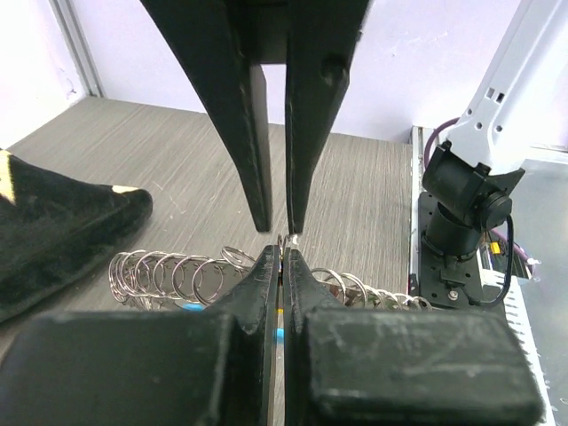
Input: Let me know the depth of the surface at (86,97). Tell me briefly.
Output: That's 30.6 inches.
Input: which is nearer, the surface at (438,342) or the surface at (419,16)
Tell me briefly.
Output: The surface at (438,342), it seems.
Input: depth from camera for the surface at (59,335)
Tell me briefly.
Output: 1.3 inches.
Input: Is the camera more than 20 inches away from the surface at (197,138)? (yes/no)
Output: Yes
